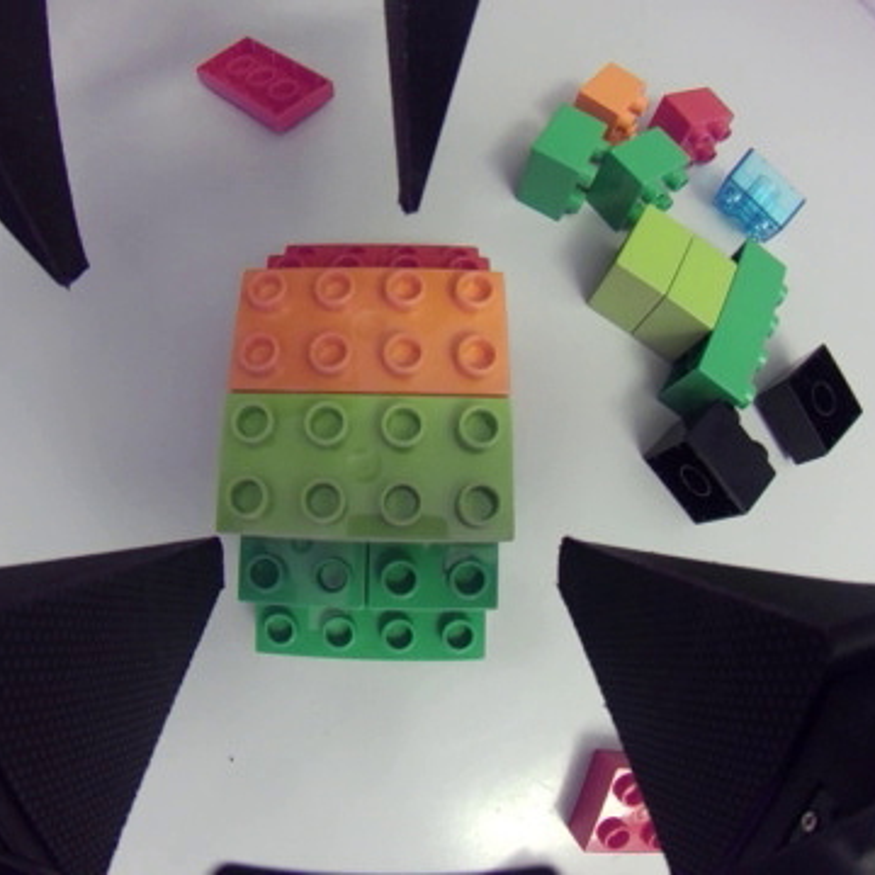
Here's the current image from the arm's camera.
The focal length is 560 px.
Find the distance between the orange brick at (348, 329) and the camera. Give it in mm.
122
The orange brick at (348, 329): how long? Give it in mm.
61
